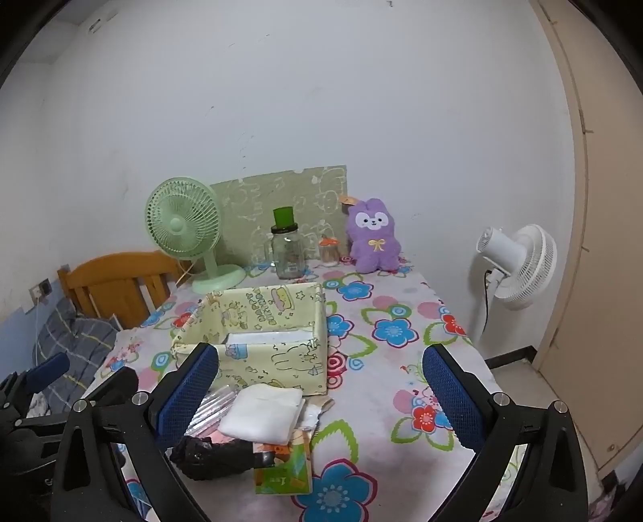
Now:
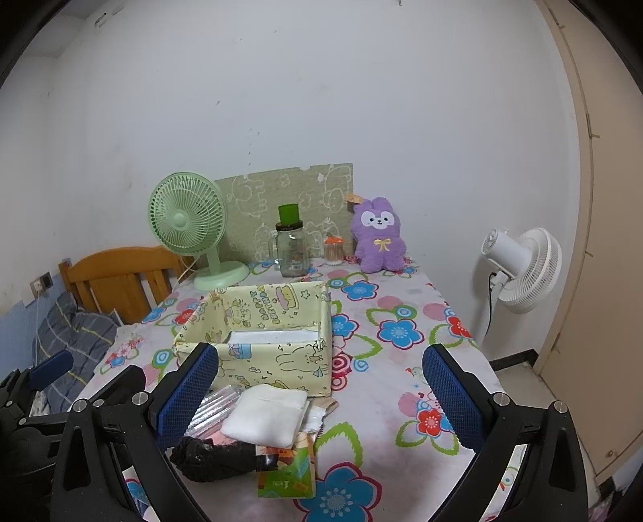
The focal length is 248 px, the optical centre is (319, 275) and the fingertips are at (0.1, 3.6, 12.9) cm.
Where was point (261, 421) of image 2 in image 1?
[258, 419]
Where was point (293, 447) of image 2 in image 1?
[289, 444]
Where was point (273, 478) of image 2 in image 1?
[271, 475]
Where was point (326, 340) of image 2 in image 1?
[320, 339]
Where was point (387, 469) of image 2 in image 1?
[383, 465]
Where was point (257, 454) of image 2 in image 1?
[254, 451]
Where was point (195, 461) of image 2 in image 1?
[195, 460]
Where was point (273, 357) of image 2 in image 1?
[269, 357]
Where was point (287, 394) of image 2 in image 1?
[283, 392]
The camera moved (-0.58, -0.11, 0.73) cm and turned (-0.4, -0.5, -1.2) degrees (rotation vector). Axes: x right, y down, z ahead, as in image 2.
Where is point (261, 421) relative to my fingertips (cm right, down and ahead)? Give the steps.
Match in image 1: (258, 419)
Lens distortion: too large to triangulate
Depth ~ 20.1 cm
Right of the camera ~ -5.6 cm
Down from the camera ~ 13.8 cm
From the fingertips = (right, down, depth) - fingertips = (-5.6, 13.8, 20.1) - (0.1, 3.6, 12.9) = (-5.7, 10.2, 7.2) cm
Is that point where the fingertips would close? no
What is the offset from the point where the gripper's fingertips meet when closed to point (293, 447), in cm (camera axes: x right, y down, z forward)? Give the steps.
Match in image 1: (289, 444)
Lens distortion: too large to triangulate
Depth ~ 19.1 cm
Right of the camera ~ -2.5 cm
Down from the camera ~ 16.2 cm
From the fingertips = (right, down, depth) - fingertips = (-2.5, 16.2, 19.1) - (0.1, 3.6, 12.9) = (-2.6, 12.6, 6.2) cm
Is that point where the fingertips would close? no
